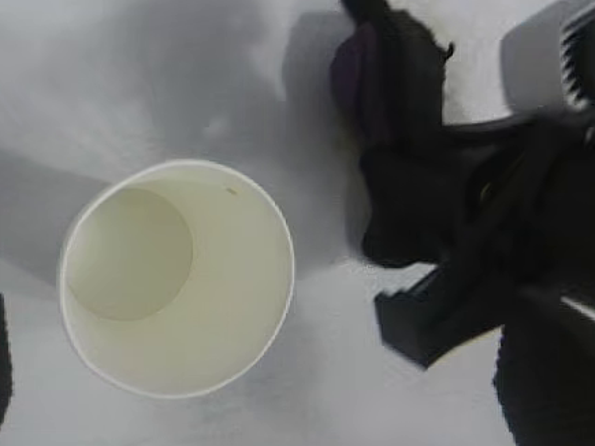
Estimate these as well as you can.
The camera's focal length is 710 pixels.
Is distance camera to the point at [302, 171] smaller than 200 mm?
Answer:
no
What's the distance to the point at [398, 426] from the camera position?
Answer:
328 mm
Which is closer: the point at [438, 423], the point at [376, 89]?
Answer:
the point at [376, 89]
